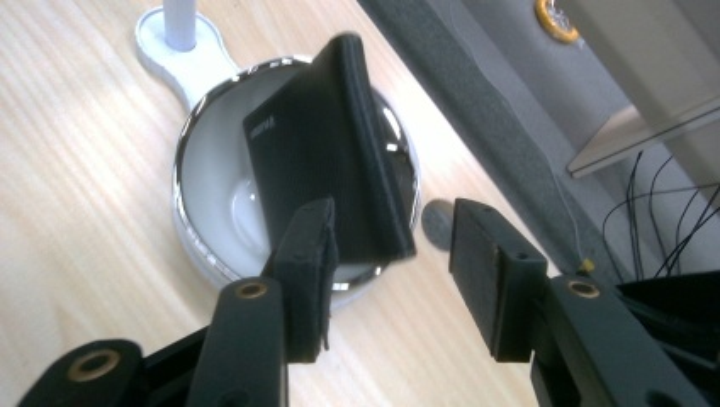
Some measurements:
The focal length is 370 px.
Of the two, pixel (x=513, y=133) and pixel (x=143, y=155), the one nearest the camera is pixel (x=143, y=155).
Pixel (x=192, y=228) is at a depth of 17.9 cm.
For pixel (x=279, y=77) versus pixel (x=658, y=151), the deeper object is pixel (x=658, y=151).
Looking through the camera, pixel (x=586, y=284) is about 6.8 cm away.
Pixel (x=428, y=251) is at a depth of 31.5 cm.
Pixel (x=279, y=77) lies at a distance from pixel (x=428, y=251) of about 19.0 cm.
